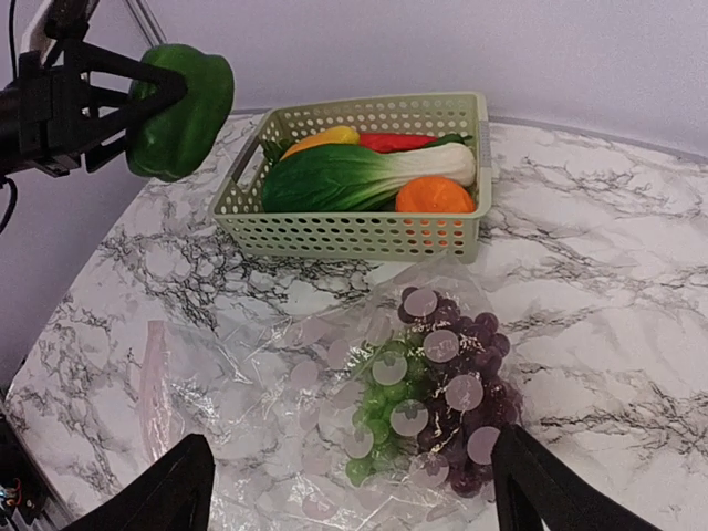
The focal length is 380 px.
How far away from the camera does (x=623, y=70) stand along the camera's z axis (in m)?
0.364

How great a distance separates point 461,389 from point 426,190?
201 millimetres

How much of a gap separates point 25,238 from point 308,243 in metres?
0.550

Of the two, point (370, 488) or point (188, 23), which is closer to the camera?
point (370, 488)

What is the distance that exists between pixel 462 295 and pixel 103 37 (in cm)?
79.4

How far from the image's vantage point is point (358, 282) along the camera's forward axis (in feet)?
1.307

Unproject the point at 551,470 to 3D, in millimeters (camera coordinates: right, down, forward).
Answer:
(45, 46, 67)

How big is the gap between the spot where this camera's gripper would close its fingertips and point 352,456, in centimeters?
17.5

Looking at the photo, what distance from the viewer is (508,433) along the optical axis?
87 millimetres

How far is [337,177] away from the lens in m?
0.377

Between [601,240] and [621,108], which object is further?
[621,108]

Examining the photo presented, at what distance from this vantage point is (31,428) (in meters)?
0.391

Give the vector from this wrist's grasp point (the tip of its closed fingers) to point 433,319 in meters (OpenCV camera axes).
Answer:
(0.064, -0.008, 0.190)

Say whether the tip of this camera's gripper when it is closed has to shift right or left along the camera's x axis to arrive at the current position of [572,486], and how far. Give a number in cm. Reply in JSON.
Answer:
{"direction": "right", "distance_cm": 4.5}

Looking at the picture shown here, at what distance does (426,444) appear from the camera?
0.756ft

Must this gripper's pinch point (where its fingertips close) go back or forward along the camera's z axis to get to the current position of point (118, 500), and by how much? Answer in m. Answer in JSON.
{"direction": "back", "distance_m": 0.037}

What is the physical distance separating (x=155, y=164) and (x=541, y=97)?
1.661ft

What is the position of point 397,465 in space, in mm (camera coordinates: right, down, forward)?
(35, 137, 232)

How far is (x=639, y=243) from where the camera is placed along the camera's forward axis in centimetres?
32.7

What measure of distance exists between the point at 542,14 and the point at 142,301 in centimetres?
65.3

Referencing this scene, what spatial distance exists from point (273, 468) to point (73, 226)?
2.010 feet

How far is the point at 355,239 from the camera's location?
14.89 inches

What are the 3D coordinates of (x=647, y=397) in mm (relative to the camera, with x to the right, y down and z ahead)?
(263, 117, 245)

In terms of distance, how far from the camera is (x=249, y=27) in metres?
0.572

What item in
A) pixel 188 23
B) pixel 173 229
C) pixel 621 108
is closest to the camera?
pixel 621 108

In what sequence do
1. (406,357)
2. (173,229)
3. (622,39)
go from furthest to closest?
(173,229)
(622,39)
(406,357)
